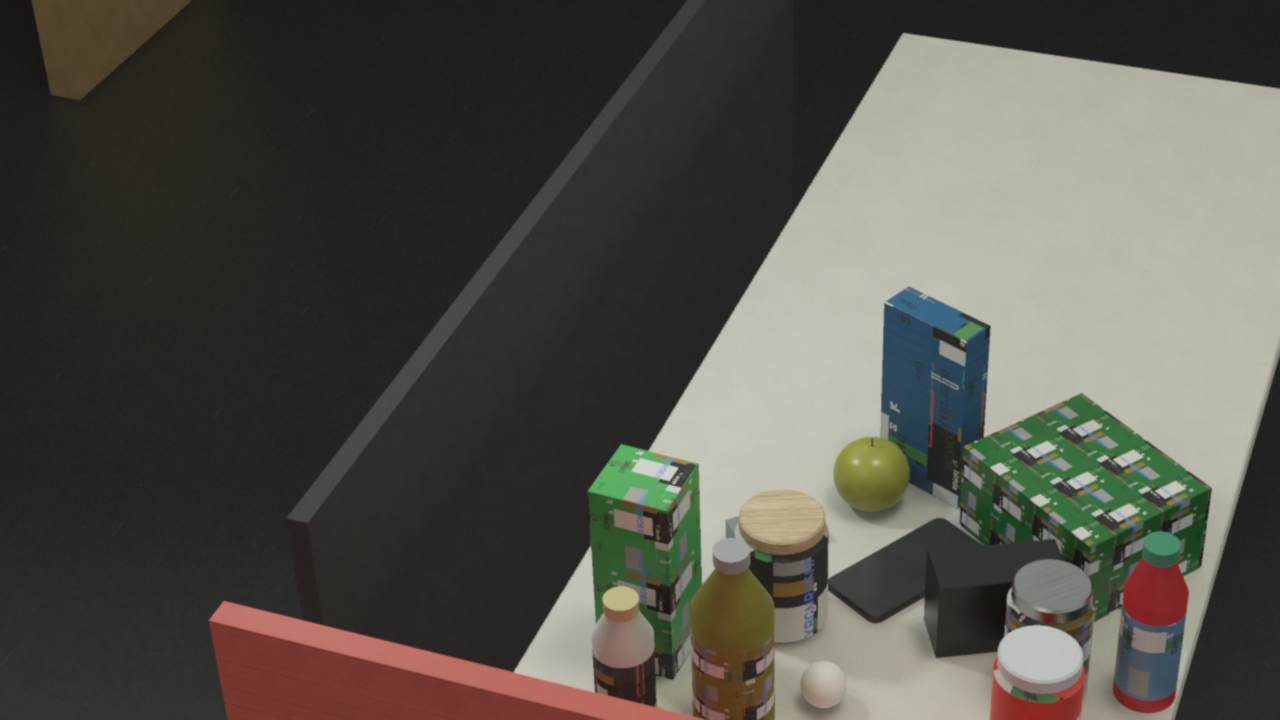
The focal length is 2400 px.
Is the box at (933, 388) nearer the camera than the jar at (1037, 676) is? No
Depth reading at the block at (974, 593)? Tell me briefly. About 2.07 m from the camera.
Do you think the spot at pixel (1075, 550) or the spot at pixel (1157, 331) is closer to the camera? Tell me briefly. The spot at pixel (1075, 550) sits closer.
What's the 3D distance the spot at pixel (1075, 550) to the box at (933, 388)? Tell me briefly. Around 0.21 m, point to point.
How far into the scene is the spot at pixel (709, 295), counting from the camera? Tell me briefly. Maybe 2.98 m.
Verify: the spot at pixel (1193, 434) has smaller depth from the camera than the spot at pixel (644, 563). No
Find the distance between the spot at pixel (1022, 511) and the camera. Tell me briefly. Close to 2.15 m.
How far off is the spot at pixel (954, 654) from whoever took this picture? Tell me briefly. The camera is 2.11 m from the spot at pixel (954, 654).
